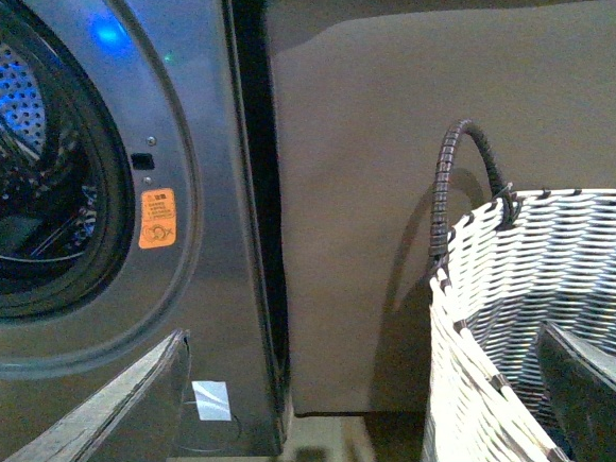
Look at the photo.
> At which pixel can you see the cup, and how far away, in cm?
Not in this picture
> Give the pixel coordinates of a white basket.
(476,427)
